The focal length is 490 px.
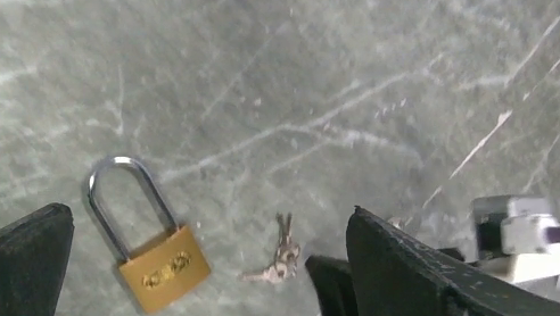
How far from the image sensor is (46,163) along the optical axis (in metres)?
0.302

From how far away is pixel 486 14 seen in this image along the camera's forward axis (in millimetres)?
477

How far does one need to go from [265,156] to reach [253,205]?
0.040 m

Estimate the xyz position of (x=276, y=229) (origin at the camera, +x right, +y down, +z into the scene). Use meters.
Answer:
(-0.004, 0.058, 0.403)

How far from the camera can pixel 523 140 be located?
54.0 centimetres

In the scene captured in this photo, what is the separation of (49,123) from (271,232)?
0.192m

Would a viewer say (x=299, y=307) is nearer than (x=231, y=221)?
No

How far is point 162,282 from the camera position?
1.124 feet

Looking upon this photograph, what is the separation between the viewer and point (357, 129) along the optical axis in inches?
16.76

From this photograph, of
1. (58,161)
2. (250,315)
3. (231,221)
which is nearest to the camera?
(58,161)

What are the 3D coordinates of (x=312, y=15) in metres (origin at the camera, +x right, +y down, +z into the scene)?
(0.024, -0.110, 0.382)

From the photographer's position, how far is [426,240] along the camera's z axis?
49.6 centimetres

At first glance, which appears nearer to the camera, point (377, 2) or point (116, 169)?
point (116, 169)

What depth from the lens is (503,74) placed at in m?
0.506

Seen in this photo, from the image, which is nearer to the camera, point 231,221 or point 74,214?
point 74,214

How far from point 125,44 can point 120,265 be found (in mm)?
154

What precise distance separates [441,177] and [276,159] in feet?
0.610

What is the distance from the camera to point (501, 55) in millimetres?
498

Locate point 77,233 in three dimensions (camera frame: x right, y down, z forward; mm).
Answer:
(-138, 52, 321)

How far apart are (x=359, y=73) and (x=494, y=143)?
190 mm

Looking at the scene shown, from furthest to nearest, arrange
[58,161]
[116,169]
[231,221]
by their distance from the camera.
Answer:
[231,221] > [116,169] > [58,161]

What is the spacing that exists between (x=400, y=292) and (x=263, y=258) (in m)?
0.305

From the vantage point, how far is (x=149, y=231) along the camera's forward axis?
0.347 m
